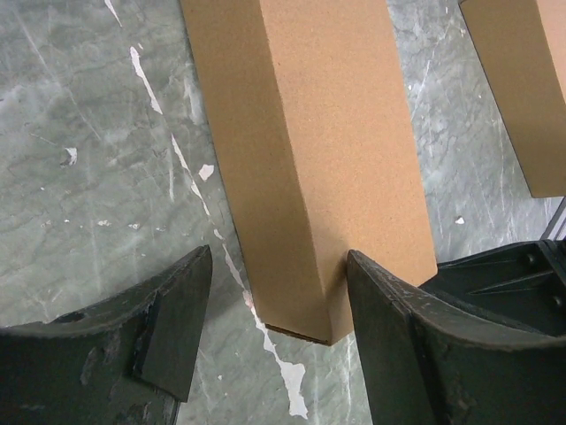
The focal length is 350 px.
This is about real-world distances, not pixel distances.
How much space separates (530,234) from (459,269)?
283 mm

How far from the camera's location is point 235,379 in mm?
174

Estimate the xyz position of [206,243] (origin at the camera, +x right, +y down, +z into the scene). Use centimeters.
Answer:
(-3.7, 1.4, 16.9)

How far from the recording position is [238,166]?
6.44 inches

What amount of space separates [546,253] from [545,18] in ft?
0.826

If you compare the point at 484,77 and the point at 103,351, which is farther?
the point at 484,77

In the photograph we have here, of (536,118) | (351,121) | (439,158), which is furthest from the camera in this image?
(536,118)

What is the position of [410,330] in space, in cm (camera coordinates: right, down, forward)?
(2.9, 2.7, 7.9)

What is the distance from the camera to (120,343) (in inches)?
2.80

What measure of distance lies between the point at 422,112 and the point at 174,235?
23.7 centimetres

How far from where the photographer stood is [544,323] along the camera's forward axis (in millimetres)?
194

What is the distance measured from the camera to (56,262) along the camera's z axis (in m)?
0.131

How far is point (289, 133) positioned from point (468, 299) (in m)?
0.158

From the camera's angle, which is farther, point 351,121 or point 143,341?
point 351,121

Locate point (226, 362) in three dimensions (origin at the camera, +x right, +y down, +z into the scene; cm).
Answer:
(-2.8, 7.4, 17.2)

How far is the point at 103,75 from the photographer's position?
0.145m

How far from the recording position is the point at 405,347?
0.081 metres

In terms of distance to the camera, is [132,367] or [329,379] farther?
[329,379]

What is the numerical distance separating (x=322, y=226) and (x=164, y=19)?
123 millimetres

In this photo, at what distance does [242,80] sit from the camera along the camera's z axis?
14.7 cm

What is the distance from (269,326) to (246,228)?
58 mm

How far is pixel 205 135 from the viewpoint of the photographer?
0.172 metres

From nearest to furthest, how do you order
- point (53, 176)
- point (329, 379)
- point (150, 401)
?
point (150, 401), point (53, 176), point (329, 379)
